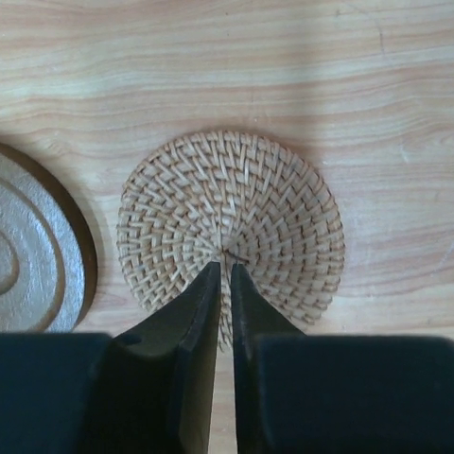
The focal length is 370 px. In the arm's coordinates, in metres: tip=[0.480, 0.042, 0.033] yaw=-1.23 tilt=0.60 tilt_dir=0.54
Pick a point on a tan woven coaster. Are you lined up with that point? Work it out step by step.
Tan woven coaster: at (228, 198)
Going straight down, the gripper lands at: (228, 265)
Error right in the picture ≈ 0.000 m
Error up in the picture ≈ 0.029 m
Picture right, in the arm's axes = (cos(yaw), sin(yaw)) = (cos(-1.23), sin(-1.23)) = (0.334, -0.942)
Picture up, in the arm's axes = (-sin(yaw), cos(yaw)) = (0.942, 0.334)
Move = error right × picture right + error up × picture up = 0.000 × (0.334, -0.942) + 0.029 × (0.942, 0.334) = (0.027, 0.010) m
Target = tip + move = (0.480, 0.042) + (0.027, 0.010) = (0.507, 0.052) m
Length of the move = √(0.027² + 0.010²) = 0.029 m
Lined up (within 0.02 m)? 0.029 ≥ 0.02, so no
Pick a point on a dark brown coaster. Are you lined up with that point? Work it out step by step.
Dark brown coaster: at (20, 257)
Going straight down, the gripper lands at: (228, 265)
Error right in the picture ≈ -0.097 m
Error up in the picture ≈ -0.002 m
Picture right, in the arm's axes = (cos(yaw), sin(yaw)) = (cos(-1.23), sin(-1.23)) = (0.334, -0.942)
Picture up, in the arm's axes = (-sin(yaw), cos(yaw)) = (0.942, 0.334)
Move = error right × picture right + error up × picture up = -0.097 × (0.334, -0.942) + (-0.002) × (0.942, 0.334) = (-0.034, 0.091) m
Target = tip + move = (0.480, 0.042) + (-0.034, 0.091) = (0.446, 0.133) m
Length of the move = √((-0.034)² + 0.091²) = 0.097 m
Lined up (within 0.02 m)? 0.097 ≥ 0.02, so no
